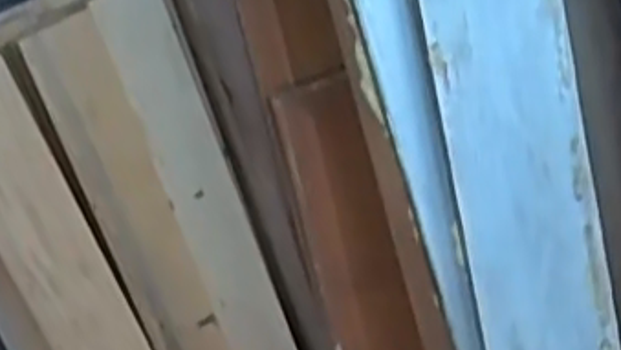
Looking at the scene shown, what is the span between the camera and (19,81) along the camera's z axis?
1175mm

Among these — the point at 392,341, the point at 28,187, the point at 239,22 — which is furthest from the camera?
the point at 392,341

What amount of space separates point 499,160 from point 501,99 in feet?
0.280

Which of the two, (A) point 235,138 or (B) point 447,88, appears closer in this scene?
(B) point 447,88

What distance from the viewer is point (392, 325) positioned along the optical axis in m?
1.477

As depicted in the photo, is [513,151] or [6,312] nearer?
[6,312]

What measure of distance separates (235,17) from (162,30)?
9.4 cm

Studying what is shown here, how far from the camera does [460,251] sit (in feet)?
4.454

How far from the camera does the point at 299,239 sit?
4.695 feet

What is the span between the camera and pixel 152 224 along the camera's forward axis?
52.79 inches

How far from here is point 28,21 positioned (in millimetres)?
1270

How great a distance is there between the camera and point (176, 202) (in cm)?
136.2

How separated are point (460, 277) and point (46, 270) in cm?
52.7

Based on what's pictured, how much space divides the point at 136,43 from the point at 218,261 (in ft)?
1.024

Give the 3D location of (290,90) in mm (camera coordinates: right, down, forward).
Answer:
(-26, -108, 1358)

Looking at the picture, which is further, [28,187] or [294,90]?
[294,90]

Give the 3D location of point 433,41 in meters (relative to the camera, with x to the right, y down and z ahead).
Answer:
(0.142, -0.155, 1.222)

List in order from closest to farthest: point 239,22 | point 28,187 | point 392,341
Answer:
point 28,187 → point 239,22 → point 392,341

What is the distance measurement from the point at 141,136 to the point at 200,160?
99 millimetres

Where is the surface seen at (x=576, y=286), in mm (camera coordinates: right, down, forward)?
(387, 163, 1516)

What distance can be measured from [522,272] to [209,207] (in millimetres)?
438

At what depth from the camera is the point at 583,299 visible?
1.522 metres

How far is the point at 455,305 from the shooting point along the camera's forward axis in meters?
1.374
